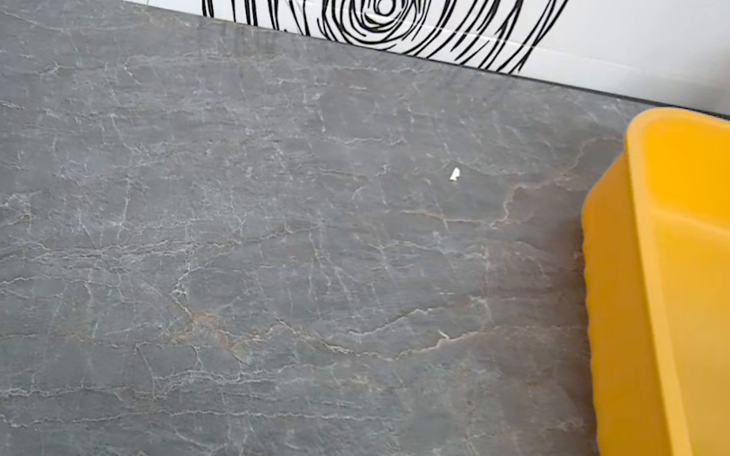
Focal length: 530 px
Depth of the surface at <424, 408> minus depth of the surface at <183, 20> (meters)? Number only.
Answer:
-0.145
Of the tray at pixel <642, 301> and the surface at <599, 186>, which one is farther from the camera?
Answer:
surface at <599, 186>
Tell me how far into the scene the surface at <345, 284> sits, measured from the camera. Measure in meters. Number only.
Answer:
0.349
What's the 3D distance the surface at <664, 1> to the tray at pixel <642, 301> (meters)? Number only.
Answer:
0.333
